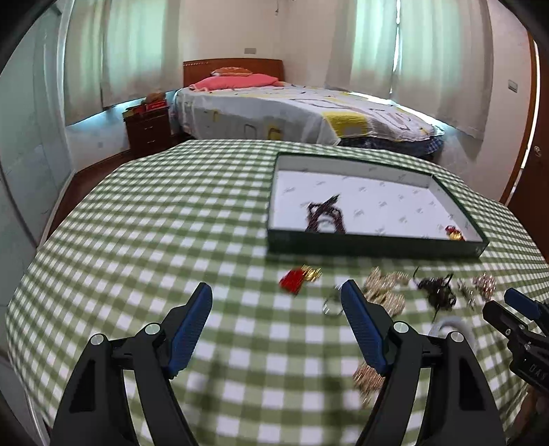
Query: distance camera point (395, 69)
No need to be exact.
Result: 128 centimetres
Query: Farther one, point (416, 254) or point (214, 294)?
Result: Point (416, 254)
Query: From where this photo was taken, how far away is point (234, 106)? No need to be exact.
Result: 94 centimetres
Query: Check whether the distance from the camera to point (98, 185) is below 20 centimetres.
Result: Nope
